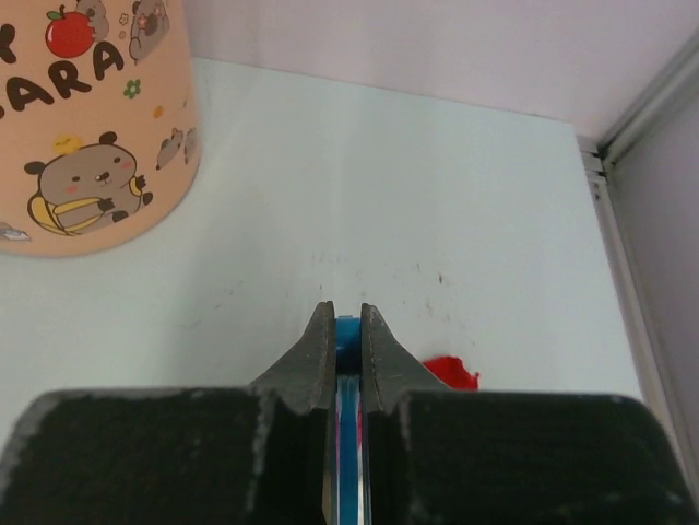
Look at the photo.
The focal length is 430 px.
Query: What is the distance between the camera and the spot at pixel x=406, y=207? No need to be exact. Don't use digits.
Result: Forty-one centimetres.
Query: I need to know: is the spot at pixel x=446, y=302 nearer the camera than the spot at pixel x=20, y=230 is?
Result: Nope.
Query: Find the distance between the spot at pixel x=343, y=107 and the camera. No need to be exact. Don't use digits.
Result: Forty-six centimetres.
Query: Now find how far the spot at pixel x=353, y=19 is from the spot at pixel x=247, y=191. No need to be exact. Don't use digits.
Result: Twenty centimetres.
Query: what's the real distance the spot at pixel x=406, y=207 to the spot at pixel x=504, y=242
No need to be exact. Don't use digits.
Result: Ten centimetres.
